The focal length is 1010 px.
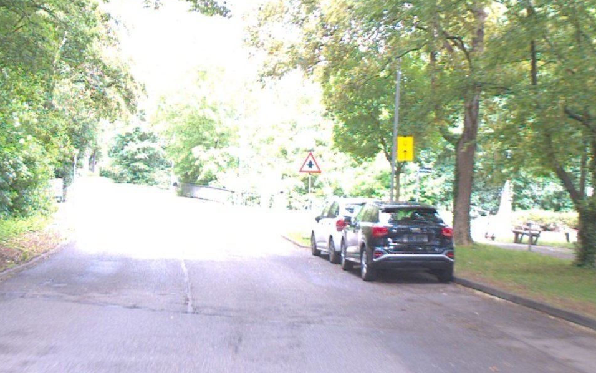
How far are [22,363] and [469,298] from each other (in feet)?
29.2

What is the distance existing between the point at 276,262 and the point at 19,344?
13.6 metres

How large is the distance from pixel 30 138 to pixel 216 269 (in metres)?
12.7

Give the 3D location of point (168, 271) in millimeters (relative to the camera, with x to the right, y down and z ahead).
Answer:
(-2712, 1704, 21099)

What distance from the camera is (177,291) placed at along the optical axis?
1712cm

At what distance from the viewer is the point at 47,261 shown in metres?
23.6

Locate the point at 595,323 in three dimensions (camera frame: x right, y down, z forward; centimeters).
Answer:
(381, 167, 1277)

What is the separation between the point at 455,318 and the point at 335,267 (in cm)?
971

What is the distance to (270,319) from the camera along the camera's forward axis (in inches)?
540

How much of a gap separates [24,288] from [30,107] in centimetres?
1785

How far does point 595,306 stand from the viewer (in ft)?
47.4

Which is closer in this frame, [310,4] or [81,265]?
[81,265]

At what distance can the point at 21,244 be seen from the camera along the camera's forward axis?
26.0 meters

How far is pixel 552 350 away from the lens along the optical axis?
1079cm

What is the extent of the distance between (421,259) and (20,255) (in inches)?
400

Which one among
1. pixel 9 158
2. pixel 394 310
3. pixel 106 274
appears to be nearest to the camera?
pixel 394 310

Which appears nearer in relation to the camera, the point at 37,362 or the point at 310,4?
the point at 37,362

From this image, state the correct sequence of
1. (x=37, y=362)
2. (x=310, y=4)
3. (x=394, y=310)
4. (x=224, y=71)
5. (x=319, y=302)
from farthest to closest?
1. (x=224, y=71)
2. (x=310, y=4)
3. (x=319, y=302)
4. (x=394, y=310)
5. (x=37, y=362)

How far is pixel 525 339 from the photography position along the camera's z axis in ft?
37.8

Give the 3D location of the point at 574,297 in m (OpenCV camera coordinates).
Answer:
(4.38, 1.67, 15.85)

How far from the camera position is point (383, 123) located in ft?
124

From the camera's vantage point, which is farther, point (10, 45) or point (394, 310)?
point (10, 45)

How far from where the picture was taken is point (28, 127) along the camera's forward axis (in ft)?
105
